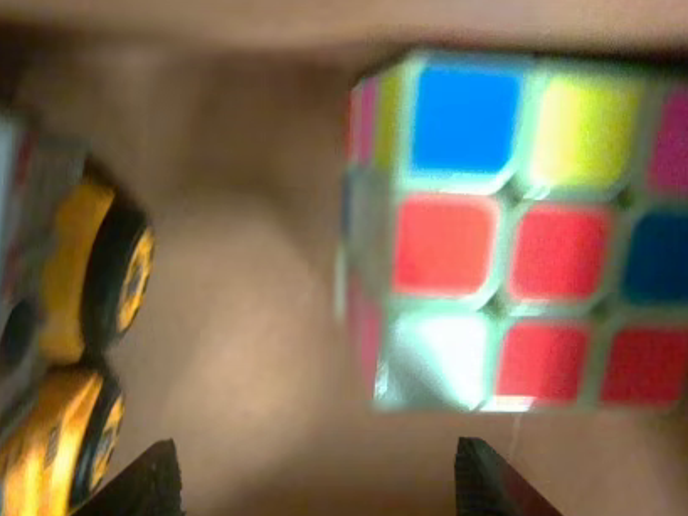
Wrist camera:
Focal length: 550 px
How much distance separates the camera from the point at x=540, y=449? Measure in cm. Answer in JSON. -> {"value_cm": 16.4}
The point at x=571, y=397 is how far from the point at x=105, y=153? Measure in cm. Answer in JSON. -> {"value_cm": 11.6}
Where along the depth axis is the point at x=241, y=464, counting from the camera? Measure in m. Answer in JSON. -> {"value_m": 0.156}
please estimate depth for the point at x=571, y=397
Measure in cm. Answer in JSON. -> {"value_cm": 9.9}
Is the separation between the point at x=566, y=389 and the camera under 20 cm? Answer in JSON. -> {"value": true}
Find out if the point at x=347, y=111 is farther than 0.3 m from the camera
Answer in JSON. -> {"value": false}
